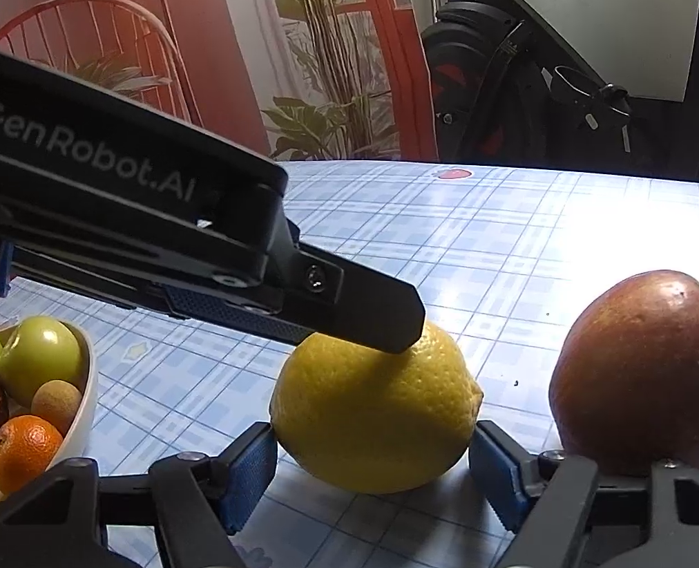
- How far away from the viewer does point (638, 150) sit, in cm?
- 75.8 centimeters
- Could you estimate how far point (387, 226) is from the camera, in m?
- 0.317 meters
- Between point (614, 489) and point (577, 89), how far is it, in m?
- 0.729 meters
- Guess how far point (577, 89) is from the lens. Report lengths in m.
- 0.667 meters
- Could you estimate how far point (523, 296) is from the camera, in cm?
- 22.6 centimeters
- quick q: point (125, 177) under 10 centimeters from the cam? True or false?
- true
